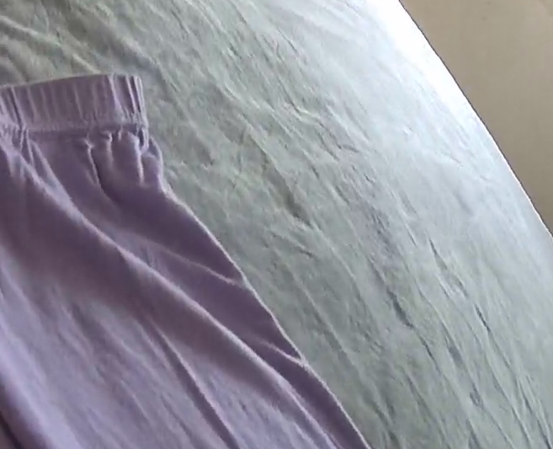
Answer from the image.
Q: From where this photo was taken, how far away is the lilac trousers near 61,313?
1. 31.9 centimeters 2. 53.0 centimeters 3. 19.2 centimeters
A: 3. 19.2 centimeters
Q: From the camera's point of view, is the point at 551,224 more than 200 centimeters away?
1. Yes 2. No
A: 1. Yes
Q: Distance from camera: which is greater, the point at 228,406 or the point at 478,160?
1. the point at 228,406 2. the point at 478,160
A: 2. the point at 478,160
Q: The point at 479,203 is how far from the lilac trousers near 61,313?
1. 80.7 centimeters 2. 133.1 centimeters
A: 1. 80.7 centimeters
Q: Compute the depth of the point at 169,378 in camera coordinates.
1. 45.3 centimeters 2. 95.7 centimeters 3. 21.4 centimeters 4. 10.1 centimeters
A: 3. 21.4 centimeters
